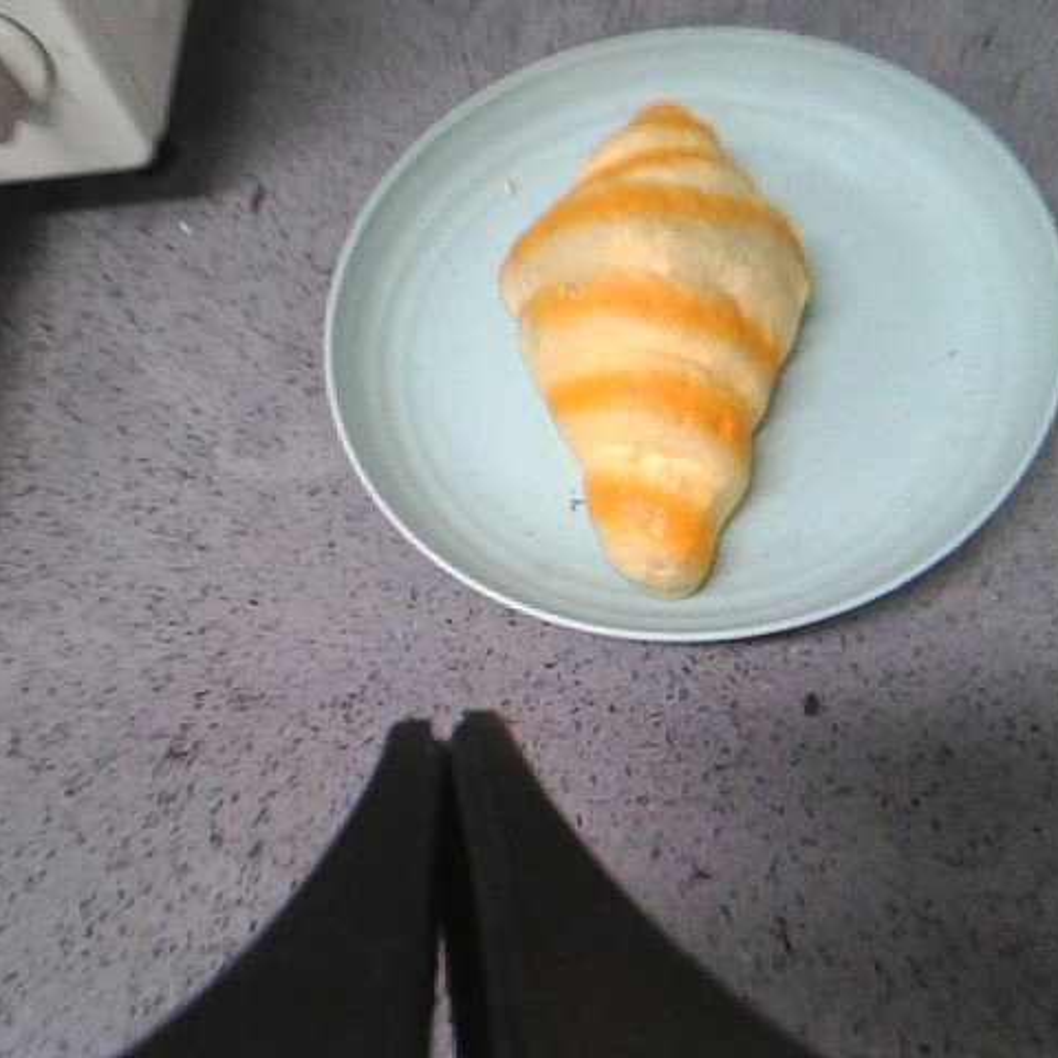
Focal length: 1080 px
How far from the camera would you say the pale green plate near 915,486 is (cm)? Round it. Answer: 28 cm
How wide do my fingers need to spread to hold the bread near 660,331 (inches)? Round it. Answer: 3 in
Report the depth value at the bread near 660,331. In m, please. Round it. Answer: 0.28 m
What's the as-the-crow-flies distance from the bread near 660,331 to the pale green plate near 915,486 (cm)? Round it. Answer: 8 cm
